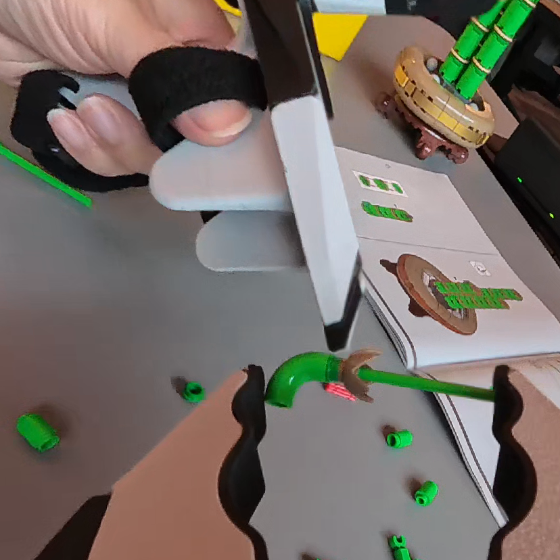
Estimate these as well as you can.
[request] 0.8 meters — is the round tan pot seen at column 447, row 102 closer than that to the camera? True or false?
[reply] True
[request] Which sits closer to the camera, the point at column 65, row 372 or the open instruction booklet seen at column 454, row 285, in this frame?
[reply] The point at column 65, row 372
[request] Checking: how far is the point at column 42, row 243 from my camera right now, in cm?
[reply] About 25 centimeters
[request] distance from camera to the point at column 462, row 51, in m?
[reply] About 0.48 meters
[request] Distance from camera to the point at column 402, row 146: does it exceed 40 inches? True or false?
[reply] False
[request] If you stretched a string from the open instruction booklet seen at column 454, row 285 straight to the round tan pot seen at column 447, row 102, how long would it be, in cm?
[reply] About 17 centimeters
